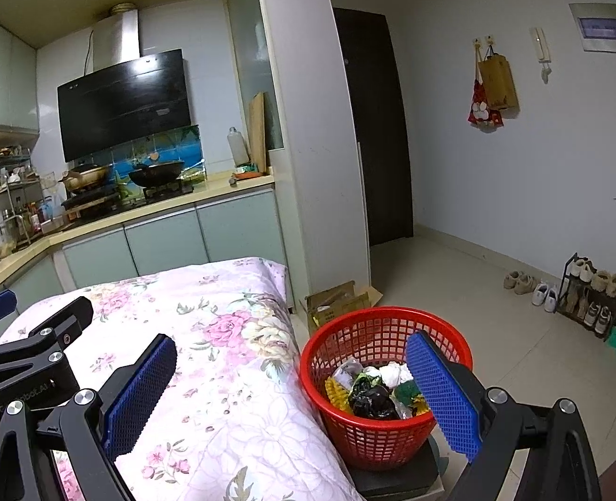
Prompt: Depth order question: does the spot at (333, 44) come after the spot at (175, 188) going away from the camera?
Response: No

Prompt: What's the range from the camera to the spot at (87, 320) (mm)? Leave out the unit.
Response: 131

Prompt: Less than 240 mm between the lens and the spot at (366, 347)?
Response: No

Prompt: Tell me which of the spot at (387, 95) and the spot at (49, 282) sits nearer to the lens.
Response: spot at (49, 282)

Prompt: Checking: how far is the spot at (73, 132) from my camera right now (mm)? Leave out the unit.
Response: 1206

